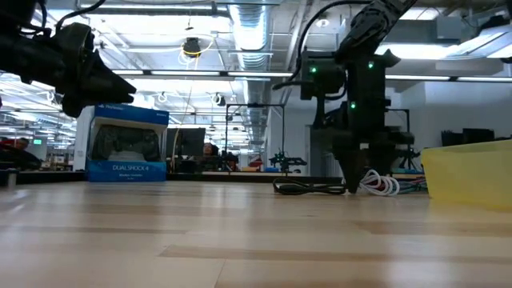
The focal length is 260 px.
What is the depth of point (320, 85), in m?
0.402
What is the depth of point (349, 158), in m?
0.392
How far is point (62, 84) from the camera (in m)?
0.393
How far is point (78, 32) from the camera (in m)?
0.342
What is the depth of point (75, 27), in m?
0.342
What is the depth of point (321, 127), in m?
0.373
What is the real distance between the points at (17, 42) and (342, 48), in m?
0.458
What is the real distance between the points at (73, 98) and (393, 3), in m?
0.536
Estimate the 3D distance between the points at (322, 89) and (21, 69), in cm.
43.5
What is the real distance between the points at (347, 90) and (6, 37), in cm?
48.9
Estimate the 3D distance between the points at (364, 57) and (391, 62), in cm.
4.1
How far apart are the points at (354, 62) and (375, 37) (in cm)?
4.5
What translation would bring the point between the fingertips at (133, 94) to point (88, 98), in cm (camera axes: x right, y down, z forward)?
-6.1, 1.0, -2.5
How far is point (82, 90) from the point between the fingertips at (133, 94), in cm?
7.7
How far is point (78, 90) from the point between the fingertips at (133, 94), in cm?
8.1
